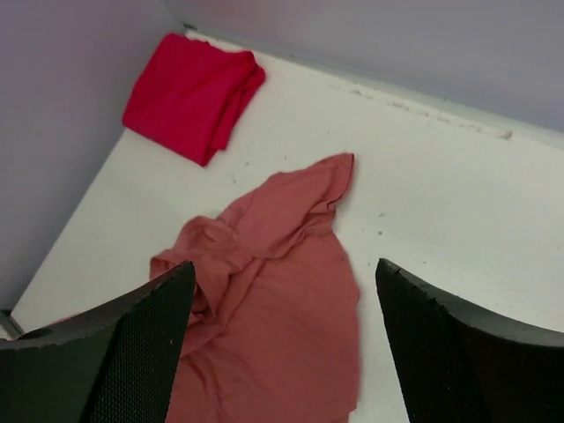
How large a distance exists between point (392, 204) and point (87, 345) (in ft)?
1.55

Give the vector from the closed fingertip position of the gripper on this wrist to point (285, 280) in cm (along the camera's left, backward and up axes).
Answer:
(0.5, -37.2, -7.8)

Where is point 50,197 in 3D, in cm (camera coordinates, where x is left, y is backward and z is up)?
(49.1, -70.6, 4.0)

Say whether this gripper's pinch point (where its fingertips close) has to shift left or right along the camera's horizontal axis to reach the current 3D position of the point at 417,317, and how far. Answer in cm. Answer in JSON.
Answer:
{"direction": "right", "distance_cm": 4.0}

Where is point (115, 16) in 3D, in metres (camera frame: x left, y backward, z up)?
(0.334, -0.661, 0.387)

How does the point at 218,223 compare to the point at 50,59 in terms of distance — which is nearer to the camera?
the point at 218,223

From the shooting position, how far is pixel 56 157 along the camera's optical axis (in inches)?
26.89

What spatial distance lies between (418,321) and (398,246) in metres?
0.40

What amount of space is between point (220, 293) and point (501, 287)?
38.2 centimetres

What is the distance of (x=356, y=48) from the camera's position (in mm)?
521

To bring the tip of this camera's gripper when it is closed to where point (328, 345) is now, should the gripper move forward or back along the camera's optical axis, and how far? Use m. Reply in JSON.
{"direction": "forward", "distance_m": 0.327}

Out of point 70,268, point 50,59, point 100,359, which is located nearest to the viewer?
point 100,359

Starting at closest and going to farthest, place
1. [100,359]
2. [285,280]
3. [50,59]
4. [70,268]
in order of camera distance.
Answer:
[100,359]
[285,280]
[50,59]
[70,268]

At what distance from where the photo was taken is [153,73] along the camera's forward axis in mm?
679

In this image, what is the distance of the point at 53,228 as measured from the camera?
0.74 m

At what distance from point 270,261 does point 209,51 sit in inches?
16.76

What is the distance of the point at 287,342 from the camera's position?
0.49 m

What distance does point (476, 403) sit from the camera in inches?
2.81

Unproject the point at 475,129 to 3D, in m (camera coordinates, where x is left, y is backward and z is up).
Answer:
(-0.264, -0.488, 0.125)

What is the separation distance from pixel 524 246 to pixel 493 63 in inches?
8.92

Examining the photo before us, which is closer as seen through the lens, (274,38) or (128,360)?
(128,360)

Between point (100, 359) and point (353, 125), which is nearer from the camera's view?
point (100, 359)

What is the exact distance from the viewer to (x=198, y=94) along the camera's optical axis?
2.102 ft

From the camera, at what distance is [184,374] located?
0.53m

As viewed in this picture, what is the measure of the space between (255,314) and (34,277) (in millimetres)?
509

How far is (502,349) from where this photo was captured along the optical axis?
0.204 ft

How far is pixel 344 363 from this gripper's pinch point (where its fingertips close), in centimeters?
36.9
